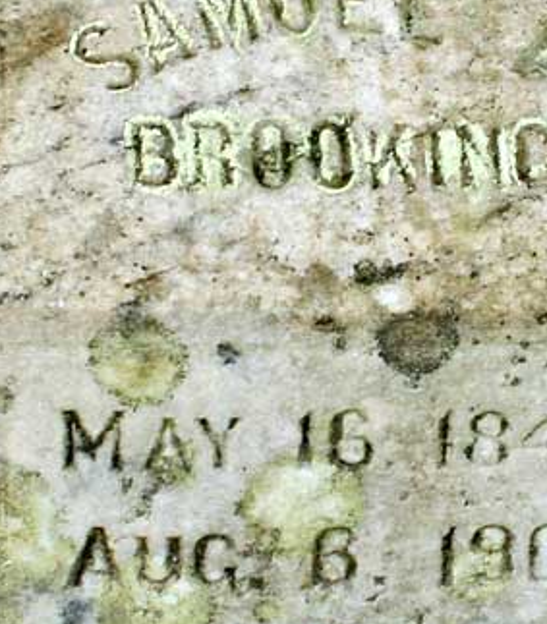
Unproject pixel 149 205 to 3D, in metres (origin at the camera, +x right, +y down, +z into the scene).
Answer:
(-0.17, -0.14, 2.12)

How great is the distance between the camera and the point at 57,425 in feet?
7.12

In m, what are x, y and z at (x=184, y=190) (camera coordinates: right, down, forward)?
(-0.12, -0.17, 2.13)

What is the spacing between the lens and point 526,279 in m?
2.09

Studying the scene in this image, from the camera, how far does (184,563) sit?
2286 millimetres

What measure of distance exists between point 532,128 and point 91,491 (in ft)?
2.66

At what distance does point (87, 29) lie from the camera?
85.3 inches

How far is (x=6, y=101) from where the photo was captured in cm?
214

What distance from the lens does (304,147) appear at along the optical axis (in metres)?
2.15

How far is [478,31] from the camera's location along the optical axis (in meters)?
2.19

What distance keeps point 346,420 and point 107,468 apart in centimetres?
35

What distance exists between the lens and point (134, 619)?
2.32 metres

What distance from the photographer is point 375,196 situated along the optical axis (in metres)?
2.13

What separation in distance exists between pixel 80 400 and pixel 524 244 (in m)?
0.65

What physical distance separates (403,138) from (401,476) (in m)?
0.49

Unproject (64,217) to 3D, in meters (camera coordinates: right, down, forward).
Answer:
(-0.28, -0.13, 2.10)

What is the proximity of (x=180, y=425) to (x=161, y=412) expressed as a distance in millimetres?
36

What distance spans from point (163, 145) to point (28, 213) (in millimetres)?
206
